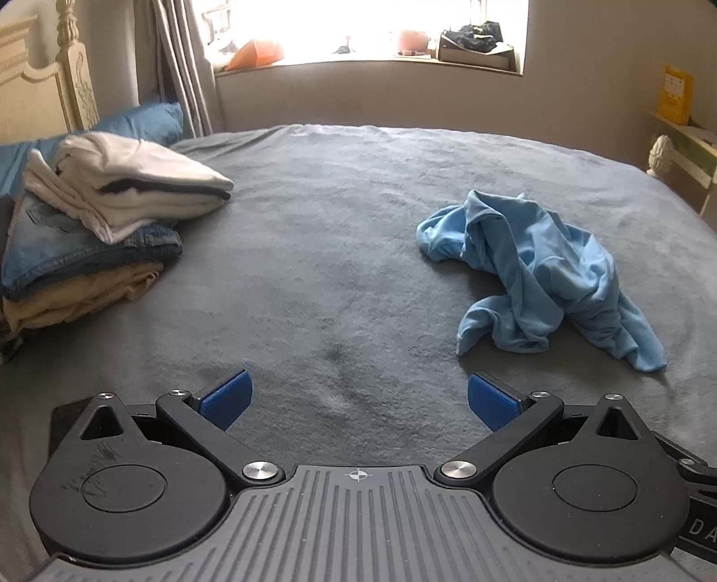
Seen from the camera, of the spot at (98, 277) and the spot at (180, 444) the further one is the spot at (98, 277).
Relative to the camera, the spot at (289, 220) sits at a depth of 17.4 inches.
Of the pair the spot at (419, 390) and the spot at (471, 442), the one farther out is the spot at (419, 390).
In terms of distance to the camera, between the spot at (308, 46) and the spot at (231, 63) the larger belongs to the spot at (308, 46).
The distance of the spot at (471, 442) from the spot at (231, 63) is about 68.8 inches.
